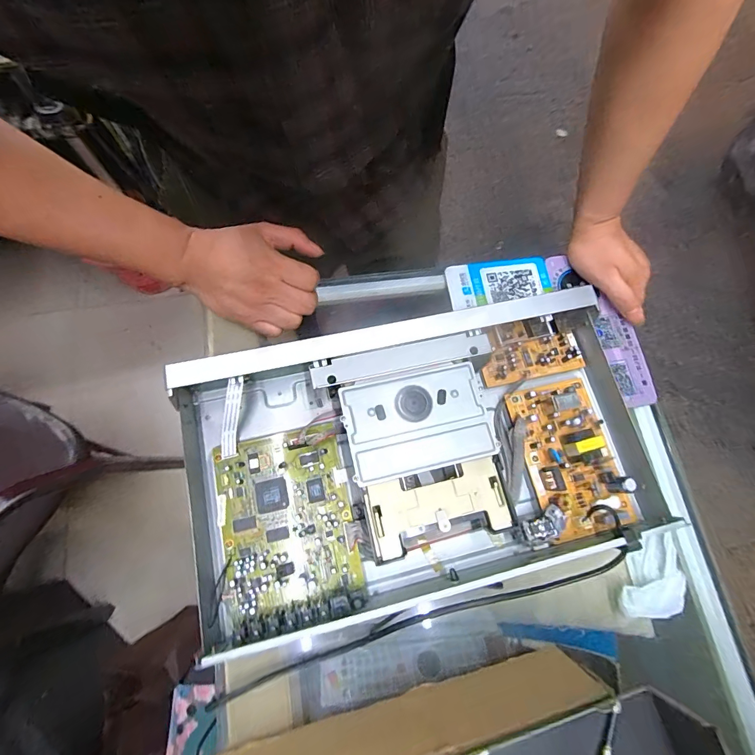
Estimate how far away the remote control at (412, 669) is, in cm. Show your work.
Edge pixels: (319, 689), (484, 639)
Physical span parallel to the image plane ≈ 21.2 cm
Span in pixels = sqrt((484 - 319)^2 + (689 - 639)^2) = 172 px
Focal length ≈ 380 px
Distance = focal length * physical span / span in pixels = 380 * 21.2 / 172 = 46.8 cm
